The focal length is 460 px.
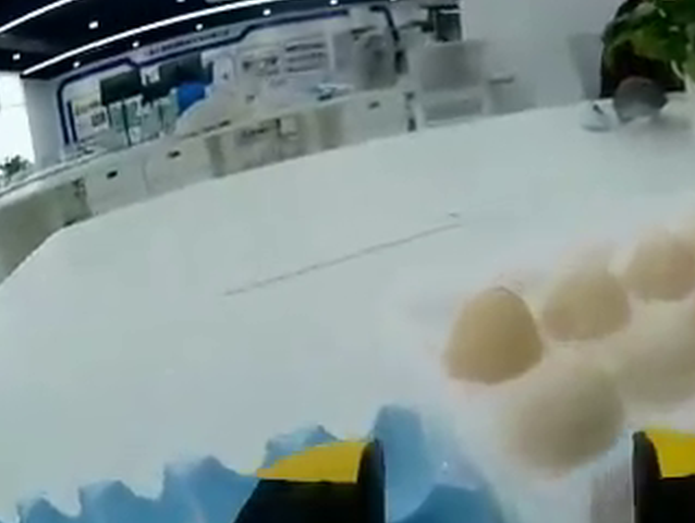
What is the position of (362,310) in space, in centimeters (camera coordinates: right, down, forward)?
(1.0, 3.4, 32.4)

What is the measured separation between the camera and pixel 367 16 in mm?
4898

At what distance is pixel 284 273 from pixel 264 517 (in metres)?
0.34

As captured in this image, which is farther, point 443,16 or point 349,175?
point 443,16

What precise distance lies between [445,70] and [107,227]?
2.62 m

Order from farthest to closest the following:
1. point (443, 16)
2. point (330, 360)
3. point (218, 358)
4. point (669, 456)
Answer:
point (443, 16), point (218, 358), point (330, 360), point (669, 456)

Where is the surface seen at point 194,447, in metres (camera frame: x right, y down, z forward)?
(-0.088, 0.098, 0.227)

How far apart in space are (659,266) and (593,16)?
11.382ft

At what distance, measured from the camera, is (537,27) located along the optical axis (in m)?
2.71

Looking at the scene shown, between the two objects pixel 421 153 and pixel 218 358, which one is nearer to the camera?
pixel 218 358

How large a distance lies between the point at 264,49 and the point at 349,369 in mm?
5526

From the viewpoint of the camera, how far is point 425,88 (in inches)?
112.61

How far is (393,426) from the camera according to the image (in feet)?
0.57

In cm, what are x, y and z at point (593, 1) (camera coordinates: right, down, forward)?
(169.7, -195.0, 266.0)

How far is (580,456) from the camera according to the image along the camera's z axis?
125mm

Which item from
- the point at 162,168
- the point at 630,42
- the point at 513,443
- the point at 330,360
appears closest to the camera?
the point at 513,443

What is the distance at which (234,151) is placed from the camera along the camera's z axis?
2.67m

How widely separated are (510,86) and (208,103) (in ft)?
6.37

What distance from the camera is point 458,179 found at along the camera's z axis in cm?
57.9

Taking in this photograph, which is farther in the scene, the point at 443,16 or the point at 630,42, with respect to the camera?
the point at 443,16

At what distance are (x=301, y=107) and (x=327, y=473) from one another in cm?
298.2

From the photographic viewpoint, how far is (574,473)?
0.12 meters

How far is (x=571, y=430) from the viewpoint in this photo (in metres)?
0.13
